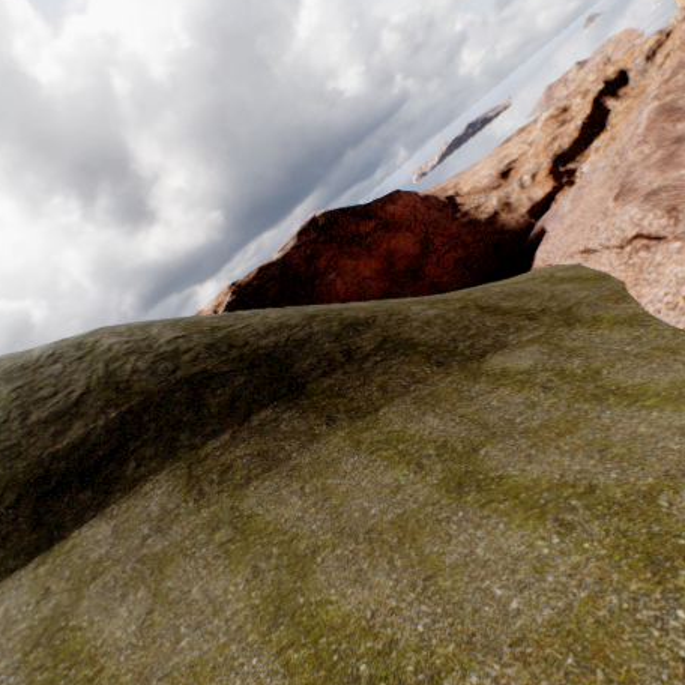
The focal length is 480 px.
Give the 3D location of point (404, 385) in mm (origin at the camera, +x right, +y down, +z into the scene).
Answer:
(1486, 1038, 11364)

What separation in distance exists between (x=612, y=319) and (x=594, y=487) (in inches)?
274

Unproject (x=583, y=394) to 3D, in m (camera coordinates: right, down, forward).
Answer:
(4.37, 0.95, 8.60)

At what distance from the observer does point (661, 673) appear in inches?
132

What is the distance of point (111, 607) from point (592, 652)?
707 centimetres

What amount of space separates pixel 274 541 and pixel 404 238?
24.5 m

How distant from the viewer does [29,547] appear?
1008 cm

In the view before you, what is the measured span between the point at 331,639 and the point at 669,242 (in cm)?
1265

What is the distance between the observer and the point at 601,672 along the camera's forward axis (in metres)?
3.53

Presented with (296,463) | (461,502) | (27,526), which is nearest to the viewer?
(461,502)

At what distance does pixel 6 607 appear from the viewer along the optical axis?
8.71 meters

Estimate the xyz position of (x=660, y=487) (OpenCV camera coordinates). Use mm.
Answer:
(3675, 1684, 5429)

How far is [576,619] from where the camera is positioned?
4.09m

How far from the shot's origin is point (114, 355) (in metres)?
14.8

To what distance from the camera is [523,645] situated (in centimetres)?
409

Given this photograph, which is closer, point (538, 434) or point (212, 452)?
point (538, 434)

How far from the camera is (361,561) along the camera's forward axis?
6.36 meters

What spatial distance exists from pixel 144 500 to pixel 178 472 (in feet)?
2.79

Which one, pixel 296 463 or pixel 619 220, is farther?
pixel 619 220

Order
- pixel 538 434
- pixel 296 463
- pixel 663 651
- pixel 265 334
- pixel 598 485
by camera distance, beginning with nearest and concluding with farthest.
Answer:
pixel 663 651, pixel 598 485, pixel 538 434, pixel 296 463, pixel 265 334

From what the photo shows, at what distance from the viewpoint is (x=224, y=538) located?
818cm

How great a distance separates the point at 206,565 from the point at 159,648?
1440 mm

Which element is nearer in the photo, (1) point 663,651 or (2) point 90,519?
(1) point 663,651
